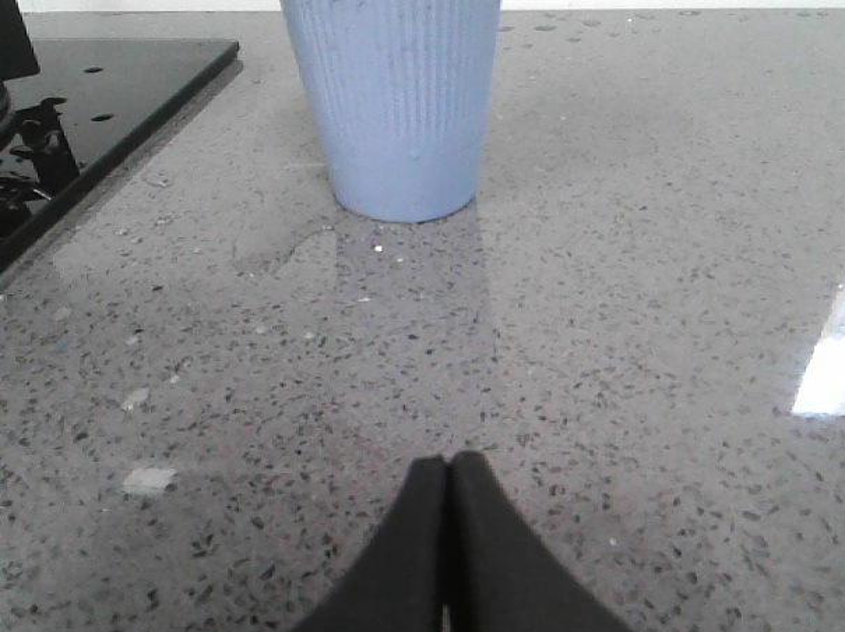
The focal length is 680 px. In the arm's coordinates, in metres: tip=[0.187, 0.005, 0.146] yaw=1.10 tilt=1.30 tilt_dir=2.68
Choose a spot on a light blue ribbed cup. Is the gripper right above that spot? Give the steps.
Light blue ribbed cup: at (397, 98)
Going straight down, the gripper lands at: (465, 610)
Error right in the picture ≈ -0.014 m
Error up in the picture ≈ 0.144 m
Picture right, in the arm's axes = (cos(yaw), sin(yaw)) = (cos(1.10), sin(1.10)) = (0.454, 0.891)
Picture up, in the arm's axes = (-sin(yaw), cos(yaw)) = (-0.891, 0.454)
Move = error right · picture right + error up · picture up = -0.014 · (0.454, 0.891) + 0.144 · (-0.891, 0.454) = (-0.135, 0.053) m
Target = tip + move = (0.187, 0.005) + (-0.135, 0.053) = (0.052, 0.058) m
Distance to move = √((-0.135)² + 0.053²) = 0.145 m
Lined up (within 0.02 m)? 0.145 ≥ 0.02, so no
